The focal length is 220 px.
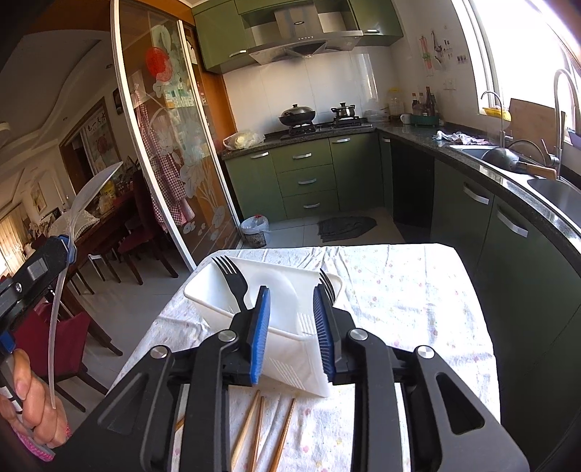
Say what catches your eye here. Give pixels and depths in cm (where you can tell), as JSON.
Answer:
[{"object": "white basket", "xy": [203, 291], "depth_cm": 21.5}, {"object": "pale spoon bowl", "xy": [280, 291]}, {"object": "wok", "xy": [296, 116], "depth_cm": 164.6}, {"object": "glass sliding door", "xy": [171, 145]}]

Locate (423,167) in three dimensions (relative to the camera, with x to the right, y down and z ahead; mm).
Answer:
(637, -341, 875)

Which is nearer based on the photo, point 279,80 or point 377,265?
point 377,265

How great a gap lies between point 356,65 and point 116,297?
10.819ft

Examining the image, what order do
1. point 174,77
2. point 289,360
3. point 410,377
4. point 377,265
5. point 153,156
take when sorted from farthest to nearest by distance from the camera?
point 174,77 > point 153,156 > point 377,265 > point 289,360 > point 410,377

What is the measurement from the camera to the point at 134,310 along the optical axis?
1503 mm

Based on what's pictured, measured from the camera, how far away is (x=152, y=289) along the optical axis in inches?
66.84

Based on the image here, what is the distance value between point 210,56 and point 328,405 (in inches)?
88.07

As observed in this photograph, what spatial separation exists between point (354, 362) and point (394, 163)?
150.3cm

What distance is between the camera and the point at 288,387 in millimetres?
237

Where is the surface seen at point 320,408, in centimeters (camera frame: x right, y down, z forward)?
(3.7, 19.5, 20.4)

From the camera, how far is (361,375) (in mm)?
61

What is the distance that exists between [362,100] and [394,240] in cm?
141.7

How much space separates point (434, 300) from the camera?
285 mm

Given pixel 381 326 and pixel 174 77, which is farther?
pixel 174 77

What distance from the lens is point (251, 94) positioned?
73.76 inches

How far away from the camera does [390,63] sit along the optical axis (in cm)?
153.6

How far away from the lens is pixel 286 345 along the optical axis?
0.145m
